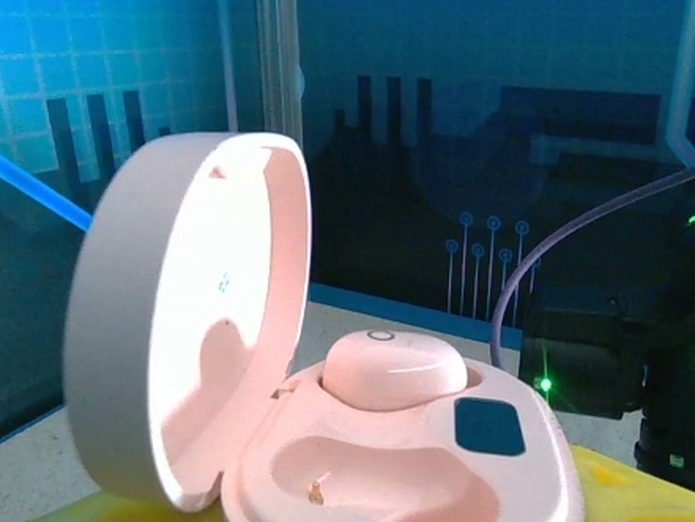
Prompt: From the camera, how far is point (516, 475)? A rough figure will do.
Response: 7 cm, roughly.

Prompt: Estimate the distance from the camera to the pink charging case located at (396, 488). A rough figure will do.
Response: About 7 cm.

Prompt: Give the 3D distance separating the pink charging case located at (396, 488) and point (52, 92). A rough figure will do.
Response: 63 cm or so.

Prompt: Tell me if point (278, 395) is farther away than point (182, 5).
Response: Nope.

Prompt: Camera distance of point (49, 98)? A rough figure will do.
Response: 60 cm or so.

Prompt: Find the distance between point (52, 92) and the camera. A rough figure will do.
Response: 60 cm or so.

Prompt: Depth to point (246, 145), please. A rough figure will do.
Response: It's about 7 cm away.

